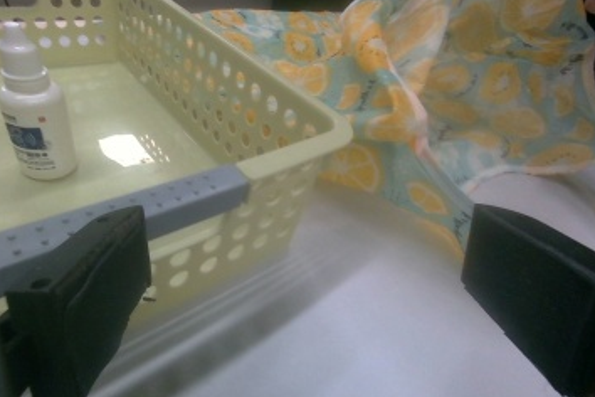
Give me a length estimate for the small white bottle at <31, 100>. No need to be exact. Answer: 8 cm
Distance of the basket at <187, 118> relative to the cloth at <501, 86>? No need to be exact. Answer: 27 cm
